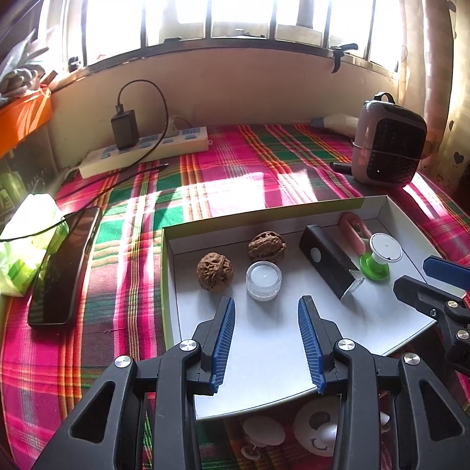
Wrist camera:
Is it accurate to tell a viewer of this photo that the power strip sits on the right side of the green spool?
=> No.
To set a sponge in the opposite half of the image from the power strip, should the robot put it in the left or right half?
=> Right.
